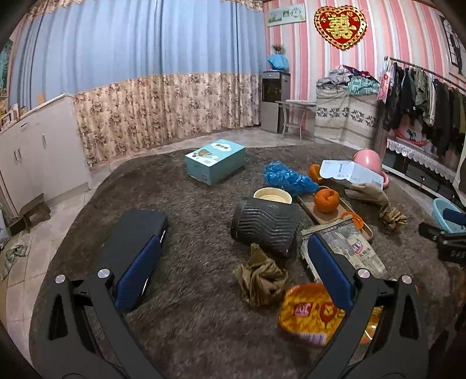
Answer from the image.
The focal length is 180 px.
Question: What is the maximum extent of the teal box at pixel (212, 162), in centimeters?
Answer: 12.6

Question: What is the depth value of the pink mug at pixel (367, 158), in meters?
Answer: 0.304

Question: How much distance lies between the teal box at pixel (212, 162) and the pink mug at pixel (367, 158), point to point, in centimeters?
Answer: 32.7

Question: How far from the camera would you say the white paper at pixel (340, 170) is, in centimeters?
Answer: 31.0

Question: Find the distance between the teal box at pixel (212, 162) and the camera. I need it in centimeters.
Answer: 32.3

